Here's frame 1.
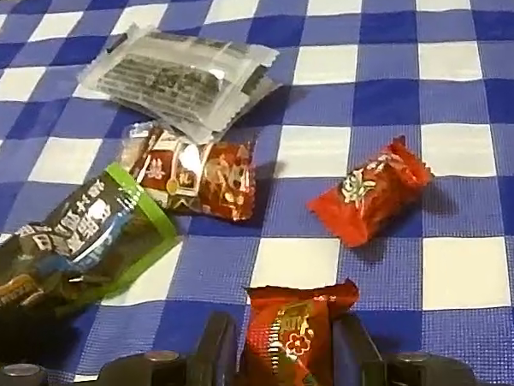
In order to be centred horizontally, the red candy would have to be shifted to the left.
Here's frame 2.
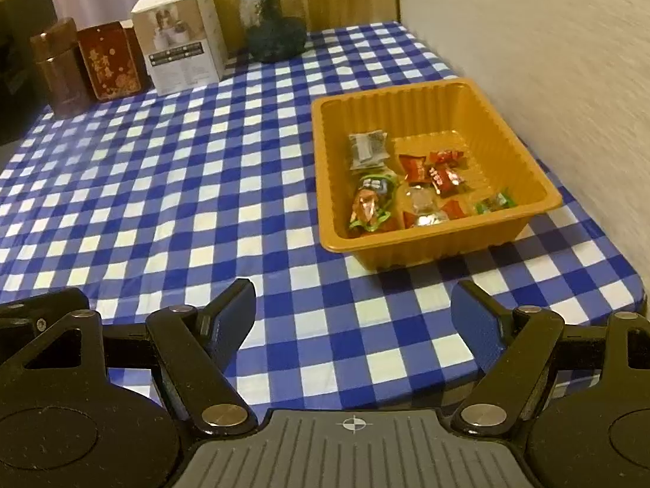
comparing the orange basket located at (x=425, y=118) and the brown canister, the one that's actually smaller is the brown canister.
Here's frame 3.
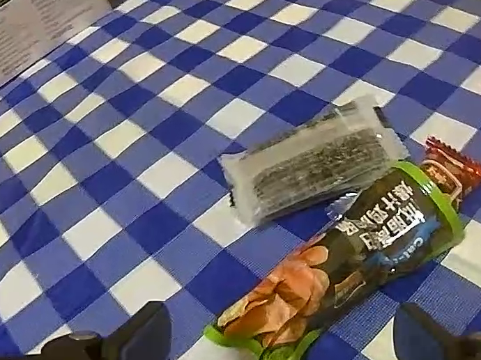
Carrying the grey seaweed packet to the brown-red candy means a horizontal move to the right in the frame.
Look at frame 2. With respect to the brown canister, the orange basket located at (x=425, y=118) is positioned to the right in the frame.
